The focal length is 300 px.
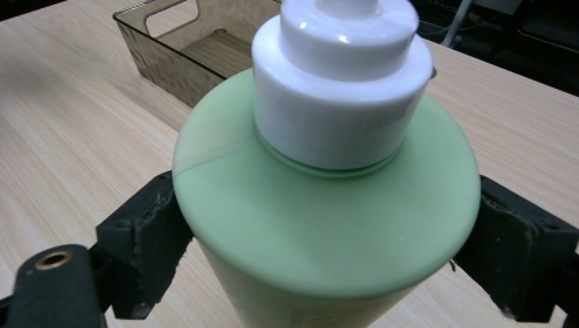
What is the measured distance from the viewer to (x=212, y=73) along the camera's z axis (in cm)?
26.9

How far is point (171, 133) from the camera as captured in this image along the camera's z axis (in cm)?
32.6

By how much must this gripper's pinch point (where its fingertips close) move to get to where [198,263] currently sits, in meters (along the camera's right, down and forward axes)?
(-0.082, 0.074, 0.127)

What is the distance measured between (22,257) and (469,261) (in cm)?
31.2

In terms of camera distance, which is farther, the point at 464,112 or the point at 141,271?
the point at 464,112

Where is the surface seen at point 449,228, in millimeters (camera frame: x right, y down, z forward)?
(34, 14, 62)

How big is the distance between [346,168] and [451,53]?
47.2cm

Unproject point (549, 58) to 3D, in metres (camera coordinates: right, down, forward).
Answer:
(1.344, -0.545, 1.522)

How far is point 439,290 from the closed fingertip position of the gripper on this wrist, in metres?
0.18

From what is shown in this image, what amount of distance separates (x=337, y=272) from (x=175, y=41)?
43.5 cm

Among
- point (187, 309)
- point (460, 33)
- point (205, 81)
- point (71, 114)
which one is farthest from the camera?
point (460, 33)

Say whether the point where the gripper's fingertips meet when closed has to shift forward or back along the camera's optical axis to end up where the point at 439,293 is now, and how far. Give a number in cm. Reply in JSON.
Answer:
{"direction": "forward", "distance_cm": 11.7}

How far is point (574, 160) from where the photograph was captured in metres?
0.32

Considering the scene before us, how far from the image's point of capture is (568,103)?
376 millimetres

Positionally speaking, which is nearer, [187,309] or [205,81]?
[187,309]

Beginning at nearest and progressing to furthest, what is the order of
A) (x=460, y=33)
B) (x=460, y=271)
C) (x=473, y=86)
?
(x=460, y=271), (x=473, y=86), (x=460, y=33)

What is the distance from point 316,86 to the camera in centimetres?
5.2

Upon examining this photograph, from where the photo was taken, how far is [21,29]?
45.1 centimetres

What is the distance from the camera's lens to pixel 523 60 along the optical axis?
1509 mm

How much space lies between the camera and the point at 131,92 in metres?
0.37

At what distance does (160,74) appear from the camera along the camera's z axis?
34.5 centimetres

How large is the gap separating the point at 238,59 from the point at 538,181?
38.2 cm

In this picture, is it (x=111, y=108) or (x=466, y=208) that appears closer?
(x=466, y=208)

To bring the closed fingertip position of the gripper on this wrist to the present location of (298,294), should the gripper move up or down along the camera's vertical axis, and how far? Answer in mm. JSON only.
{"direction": "down", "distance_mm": 18}

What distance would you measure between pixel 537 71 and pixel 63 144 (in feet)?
6.30

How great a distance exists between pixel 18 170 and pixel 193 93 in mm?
185

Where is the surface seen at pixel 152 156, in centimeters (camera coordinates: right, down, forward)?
(-14.1, -0.7, 30.5)
